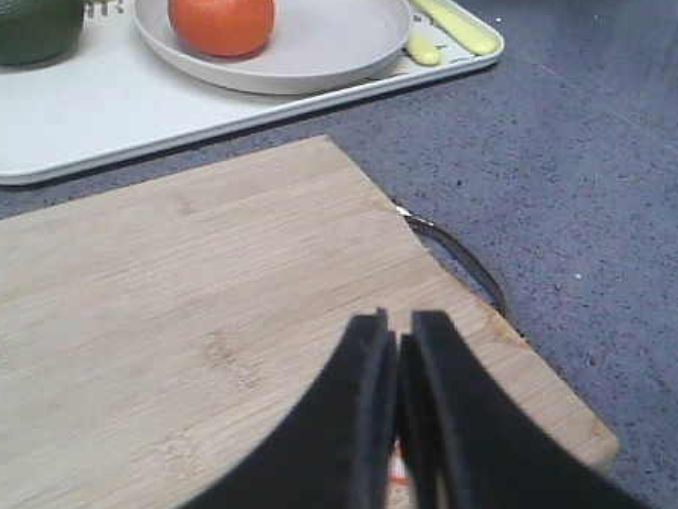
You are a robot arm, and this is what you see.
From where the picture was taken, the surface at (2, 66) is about 495 millimeters away.
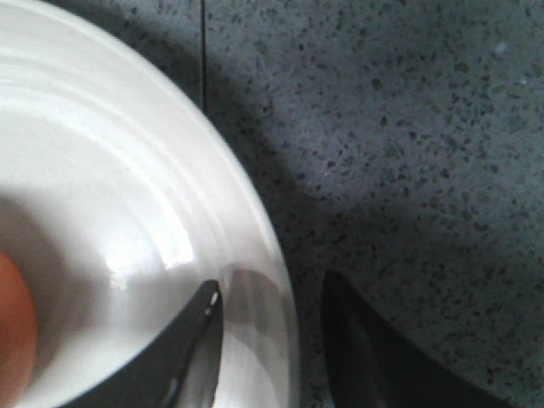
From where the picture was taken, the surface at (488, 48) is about 126 millimeters away.
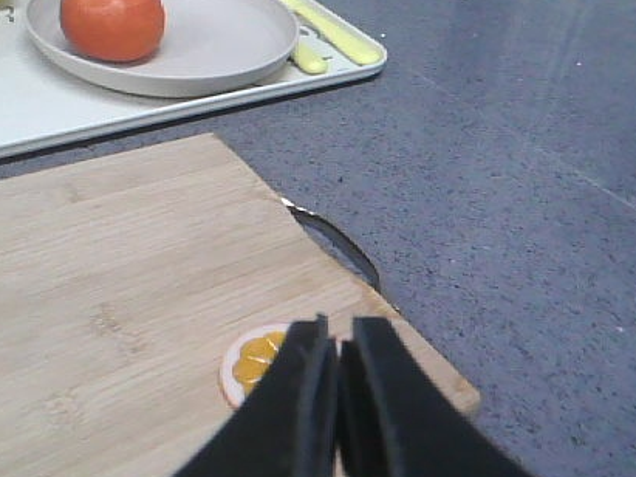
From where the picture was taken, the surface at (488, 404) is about 347 millimeters away.
